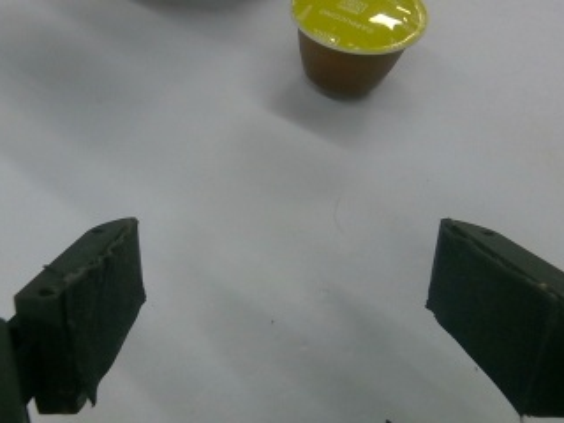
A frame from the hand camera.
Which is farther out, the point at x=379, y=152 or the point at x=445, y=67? the point at x=445, y=67
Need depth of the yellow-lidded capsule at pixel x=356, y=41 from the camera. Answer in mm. Around 144 millimeters.
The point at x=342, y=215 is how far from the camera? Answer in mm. 148 millimeters.
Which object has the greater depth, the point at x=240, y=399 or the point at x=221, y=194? The point at x=221, y=194 is deeper.
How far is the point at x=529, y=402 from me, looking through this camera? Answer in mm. It's about 70 millimeters away.
